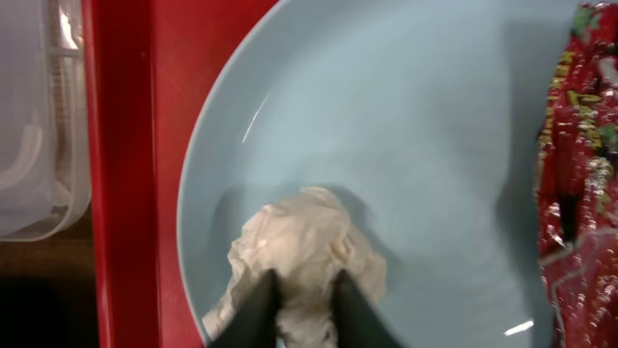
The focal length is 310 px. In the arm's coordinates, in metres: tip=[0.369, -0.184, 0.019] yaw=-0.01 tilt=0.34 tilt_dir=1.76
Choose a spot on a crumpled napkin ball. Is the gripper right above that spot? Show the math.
Crumpled napkin ball: at (304, 237)
Where the gripper would land: (306, 285)
Offset right in the picture ≈ 0.000 m
Offset up in the picture ≈ 0.016 m
Picture right, in the arm's axes = (cos(yaw), sin(yaw)) = (cos(-0.01), sin(-0.01)) = (1.000, -0.010)
Picture up, in the arm's axes = (-sin(yaw), cos(yaw)) = (0.010, 1.000)
Move = offset right × picture right + offset up × picture up = 0.000 × (1.000, -0.010) + 0.016 × (0.010, 1.000) = (0.000, 0.016) m
New position = tip + move = (0.369, -0.184) + (0.000, 0.016) = (0.369, -0.168) m
Length of the move = √(0.000² + 0.016²) = 0.016 m
Lined up (within 0.02 m)? 0.016 < 0.02, so yes
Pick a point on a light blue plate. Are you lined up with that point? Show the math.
Light blue plate: at (406, 126)
Where the gripper would land: (306, 285)
Offset right in the picture ≈ 0.034 m
Offset up in the picture ≈ 0.048 m
Picture right, in the arm's axes = (cos(yaw), sin(yaw)) = (cos(-0.01), sin(-0.01)) = (1.000, -0.010)
Picture up, in the arm's axes = (-sin(yaw), cos(yaw)) = (0.010, 1.000)
Move = offset right × picture right + offset up × picture up = 0.034 × (1.000, -0.010) + 0.048 × (0.010, 1.000) = (0.034, 0.048) m
New position = tip + move = (0.369, -0.184) + (0.034, 0.048) = (0.403, -0.136) m
Length of the move = √(0.034² + 0.048²) = 0.059 m
Lined up (within 0.02 m)? 0.059 ≥ 0.02, so no
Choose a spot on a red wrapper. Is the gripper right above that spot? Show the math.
Red wrapper: at (579, 145)
Where the gripper would land: (306, 285)
Offset right in the picture ≈ 0.082 m
Offset up in the picture ≈ 0.043 m
Picture right, in the arm's axes = (cos(yaw), sin(yaw)) = (cos(-0.01), sin(-0.01)) = (1.000, -0.010)
Picture up, in the arm's axes = (-sin(yaw), cos(yaw)) = (0.010, 1.000)
Move = offset right × picture right + offset up × picture up = 0.082 × (1.000, -0.010) + 0.043 × (0.010, 1.000) = (0.082, 0.042) m
New position = tip + move = (0.369, -0.184) + (0.082, 0.042) = (0.451, -0.142) m
Length of the move = √(0.082² + 0.042²) = 0.092 m
Lined up (within 0.02 m)? 0.092 ≥ 0.02, so no
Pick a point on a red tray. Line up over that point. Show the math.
Red tray: at (122, 174)
Where the gripper would land: (306, 285)
Offset right in the picture ≈ -0.068 m
Offset up in the picture ≈ 0.031 m
Picture right, in the arm's axes = (cos(yaw), sin(yaw)) = (cos(-0.01), sin(-0.01)) = (1.000, -0.010)
Picture up, in the arm's axes = (-sin(yaw), cos(yaw)) = (0.010, 1.000)
Move = offset right × picture right + offset up × picture up = -0.068 × (1.000, -0.010) + 0.031 × (0.010, 1.000) = (-0.068, 0.032) m
New position = tip + move = (0.369, -0.184) + (-0.068, 0.032) = (0.301, -0.152) m
Length of the move = √((-0.068)² + 0.032²) = 0.075 m
Already lined up (within 0.02 m)? 0.075 ≥ 0.02, so no
